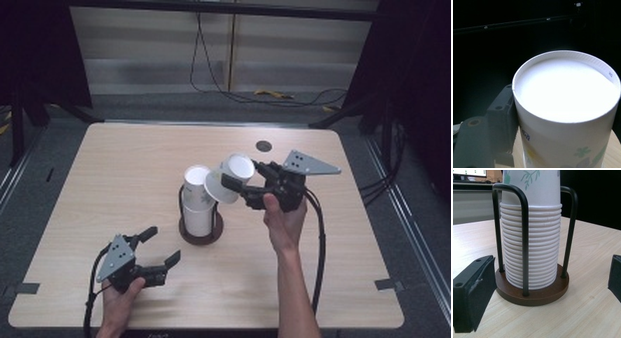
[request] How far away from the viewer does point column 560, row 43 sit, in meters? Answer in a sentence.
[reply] It's roughly 1.35 m from the lens.
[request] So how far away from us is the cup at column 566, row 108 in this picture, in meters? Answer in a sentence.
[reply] I'd say 0.07 m.
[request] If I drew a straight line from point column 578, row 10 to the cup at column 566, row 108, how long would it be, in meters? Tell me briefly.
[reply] Roughly 1.49 m in a straight line.
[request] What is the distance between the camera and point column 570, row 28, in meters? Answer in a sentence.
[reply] The depth is 1.36 m.
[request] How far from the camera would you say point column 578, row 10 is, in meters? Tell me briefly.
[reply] Estimated at 1.35 m.
